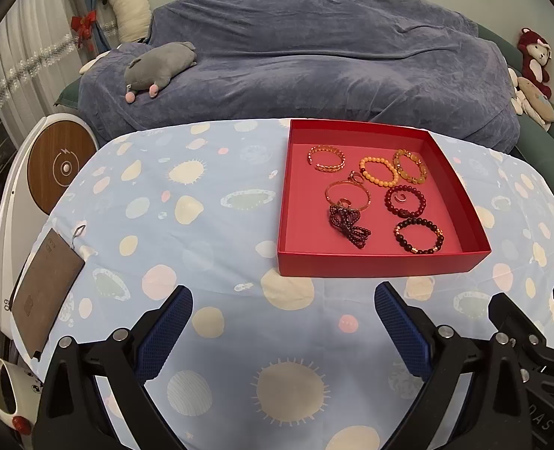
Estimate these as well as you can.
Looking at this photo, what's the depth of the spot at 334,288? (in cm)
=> approximately 22.4 cm
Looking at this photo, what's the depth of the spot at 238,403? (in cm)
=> approximately 16.1 cm
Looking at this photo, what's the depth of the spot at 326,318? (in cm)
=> approximately 20.6 cm
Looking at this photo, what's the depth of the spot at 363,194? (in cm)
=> approximately 29.6 cm
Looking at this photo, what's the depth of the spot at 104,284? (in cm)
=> approximately 23.5 cm
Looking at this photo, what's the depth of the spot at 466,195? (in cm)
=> approximately 22.0 cm
